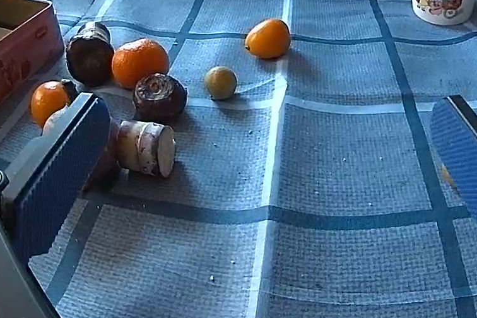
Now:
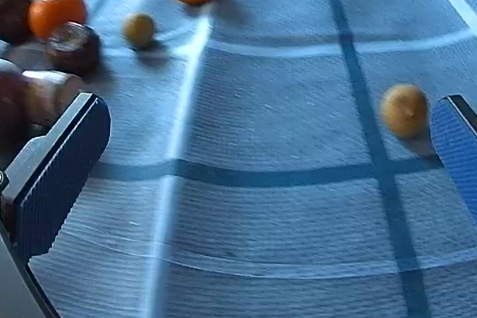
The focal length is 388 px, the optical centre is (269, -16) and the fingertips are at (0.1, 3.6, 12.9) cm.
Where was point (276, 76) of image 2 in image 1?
[348, 131]
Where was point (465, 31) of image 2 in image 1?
out of view
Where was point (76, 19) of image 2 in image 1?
[161, 70]
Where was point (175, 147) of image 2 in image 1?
[267, 195]
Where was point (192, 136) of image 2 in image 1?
[281, 185]
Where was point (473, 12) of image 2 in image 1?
out of view
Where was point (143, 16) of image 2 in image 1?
[224, 70]
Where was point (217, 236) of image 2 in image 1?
[308, 271]
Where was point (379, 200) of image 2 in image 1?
[439, 240]
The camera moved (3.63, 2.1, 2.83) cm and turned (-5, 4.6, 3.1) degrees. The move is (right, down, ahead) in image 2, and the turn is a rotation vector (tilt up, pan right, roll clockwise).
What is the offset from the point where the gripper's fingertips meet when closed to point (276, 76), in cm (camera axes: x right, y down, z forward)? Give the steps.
Same point in image 1: (348, 131)
Lens distortion: too large to triangulate
Estimated depth ≈ 24.2 cm
Right of the camera = (x - centre x) · depth / focal length = (276 - 269) · 24.2 / 388 = 0.4 cm
Down from the camera = (y - centre y) · depth / focal length = (76 - (-16)) · 24.2 / 388 = 5.7 cm
From the fingertips = (right, down, depth) - fingertips = (0.4, 5.7, 24.2) - (0.1, 3.6, 12.9) = (0.3, 2.1, 11.3) cm
Would closing now pinch that exact spot? no
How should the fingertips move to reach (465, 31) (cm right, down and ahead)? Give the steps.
Same point in image 1: out of view, so can't triangulate
Estimated depth ≈ 26.5 cm
Right of the camera ≈ 14.9 cm
Down from the camera ≈ 3.5 cm
From the fingertips = (right, down, depth) - fingertips = (14.9, 3.5, 26.5) - (0.1, 3.6, 12.9) = (14.8, -0.1, 13.6) cm
Would closing now pinch that exact spot? no
